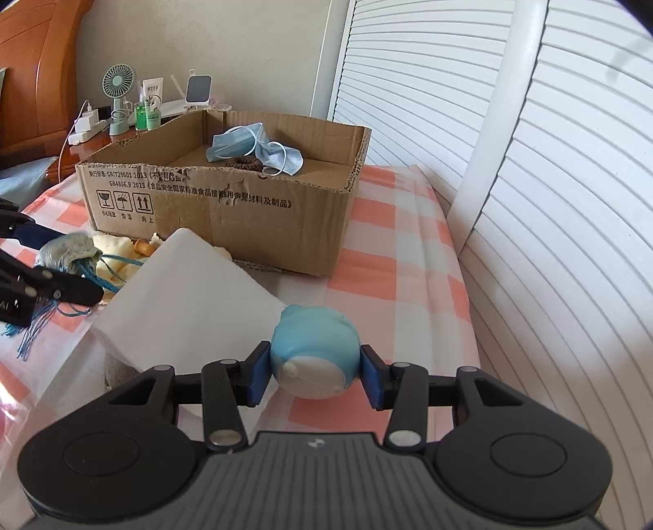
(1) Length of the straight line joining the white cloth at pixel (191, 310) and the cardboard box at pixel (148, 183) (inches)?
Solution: That's roughly 4.6 in.
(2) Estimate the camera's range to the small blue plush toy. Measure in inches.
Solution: Its depth is about 5.1 in.
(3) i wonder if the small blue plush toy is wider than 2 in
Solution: No
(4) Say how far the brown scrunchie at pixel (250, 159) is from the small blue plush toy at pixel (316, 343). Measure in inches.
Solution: Approximately 11.5 in.
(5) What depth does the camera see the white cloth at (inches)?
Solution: Roughly 6.3 in.
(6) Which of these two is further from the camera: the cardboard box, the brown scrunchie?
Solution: The brown scrunchie sits farther back.
